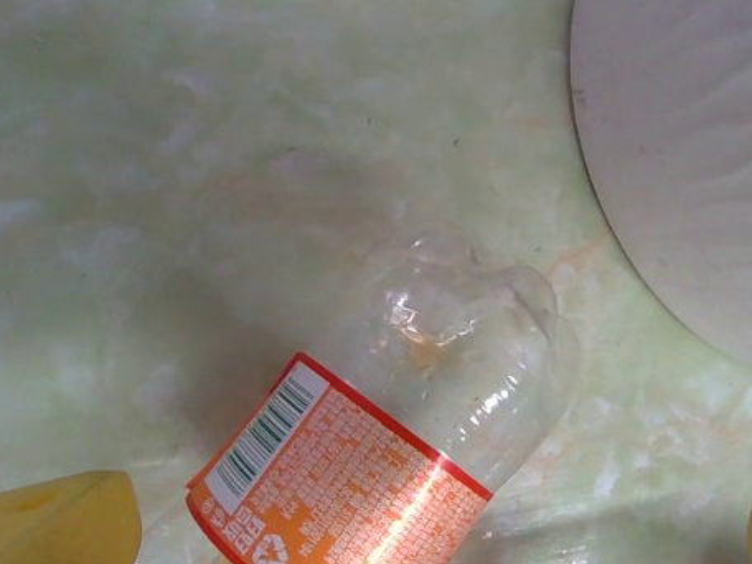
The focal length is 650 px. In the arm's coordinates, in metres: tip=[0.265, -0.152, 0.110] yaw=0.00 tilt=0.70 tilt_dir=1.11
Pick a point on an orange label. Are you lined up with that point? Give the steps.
Orange label: pixel (361, 503)
Going straight down, the gripper lands at: (374, 427)
Error right in the image ≈ -0.002 m
Error up in the image ≈ -0.015 m
Image right, in the arm's axes = (cos(yaw), sin(yaw)) = (cos(0.00), sin(0.00)) = (1.000, 0.000)
Image up, in the arm's axes = (-sin(yaw), cos(yaw)) = (0.000, 1.000)
Move = error right · image right + error up · image up = -0.002 · (1.000, 0.000) + (-0.015) · (0.000, 1.000) = (-0.002, -0.015) m
Goal = tip + move = (0.265, -0.152) + (-0.002, -0.015) = (0.263, -0.167) m
Distance to move = √((-0.002)² + (-0.015)²) = 0.015 m
Lined up (within 0.02 m)? 0.015 < 0.02, so yes
